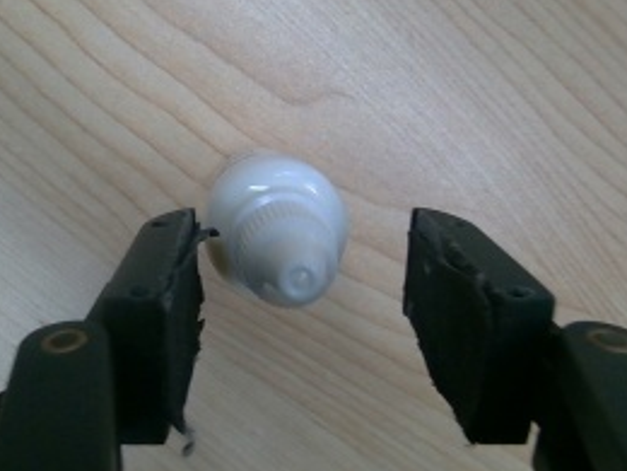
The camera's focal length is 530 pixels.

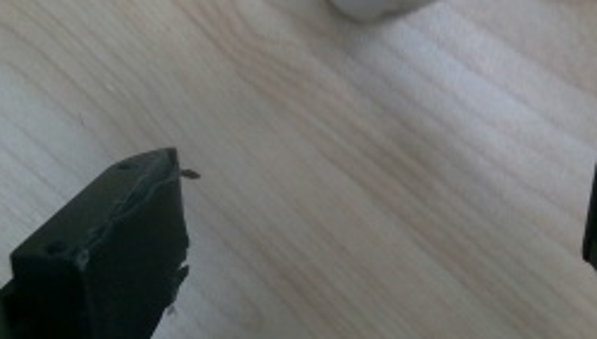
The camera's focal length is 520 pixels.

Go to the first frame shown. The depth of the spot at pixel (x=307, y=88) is 5.9 inches.
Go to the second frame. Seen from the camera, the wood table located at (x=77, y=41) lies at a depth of 5.2 inches.
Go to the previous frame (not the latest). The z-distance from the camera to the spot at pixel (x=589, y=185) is 6.8 inches.
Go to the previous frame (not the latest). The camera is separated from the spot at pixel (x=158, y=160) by 5.8 inches.
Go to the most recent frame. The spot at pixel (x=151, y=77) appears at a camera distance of 5.3 inches.
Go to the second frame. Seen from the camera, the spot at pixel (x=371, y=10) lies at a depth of 4.5 inches.
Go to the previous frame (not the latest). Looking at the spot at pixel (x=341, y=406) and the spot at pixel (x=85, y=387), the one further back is the spot at pixel (x=341, y=406).
